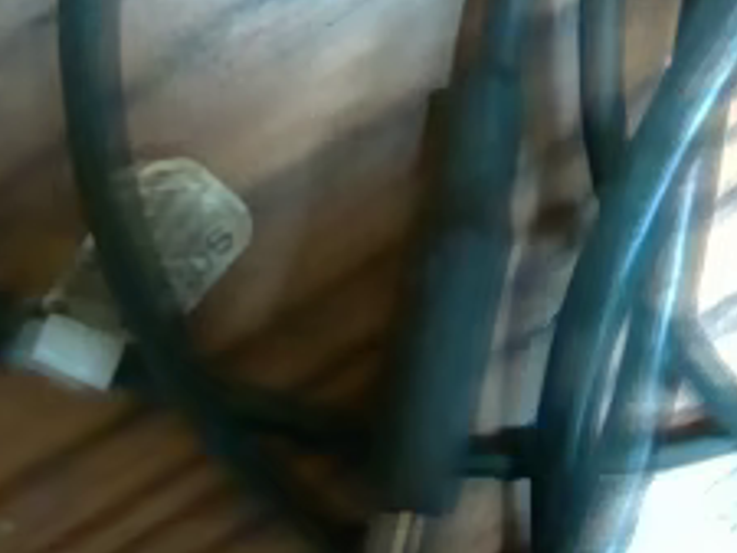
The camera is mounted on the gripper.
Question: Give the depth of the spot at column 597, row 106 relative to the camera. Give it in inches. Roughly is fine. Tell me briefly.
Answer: The depth of the spot at column 597, row 106 is 4 inches.

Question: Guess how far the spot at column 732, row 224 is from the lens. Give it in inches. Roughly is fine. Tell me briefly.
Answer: The range from the camera to the spot at column 732, row 224 is 4 inches.

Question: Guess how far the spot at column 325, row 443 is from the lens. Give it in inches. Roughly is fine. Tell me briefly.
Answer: The camera sees the spot at column 325, row 443 at a depth of 4 inches.

